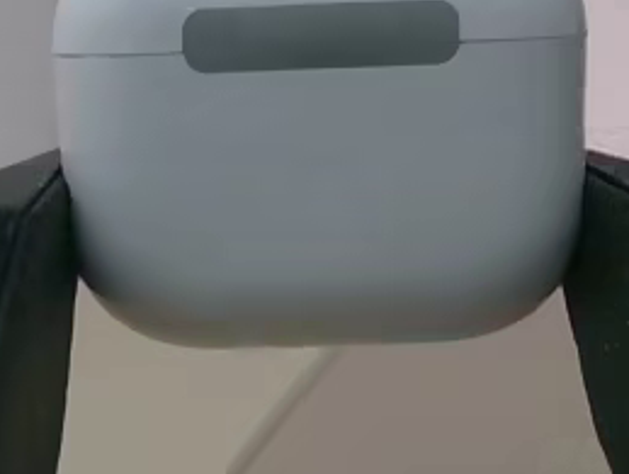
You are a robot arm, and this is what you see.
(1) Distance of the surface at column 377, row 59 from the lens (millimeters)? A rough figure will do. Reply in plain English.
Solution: The estimated depth of the surface at column 377, row 59 from the camera is 84 millimeters.
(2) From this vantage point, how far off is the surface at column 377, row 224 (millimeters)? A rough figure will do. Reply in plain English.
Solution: The camera depth at the surface at column 377, row 224 is 88 millimeters.
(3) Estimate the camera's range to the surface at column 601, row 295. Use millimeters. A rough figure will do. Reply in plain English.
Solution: From the lens, the surface at column 601, row 295 is about 91 millimeters away.
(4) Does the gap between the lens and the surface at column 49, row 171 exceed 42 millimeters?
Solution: Yes
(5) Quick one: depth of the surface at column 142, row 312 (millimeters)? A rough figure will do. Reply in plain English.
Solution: From the look of it, the surface at column 142, row 312 is 91 millimeters from the camera.
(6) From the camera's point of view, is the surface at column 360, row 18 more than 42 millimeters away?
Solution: Yes
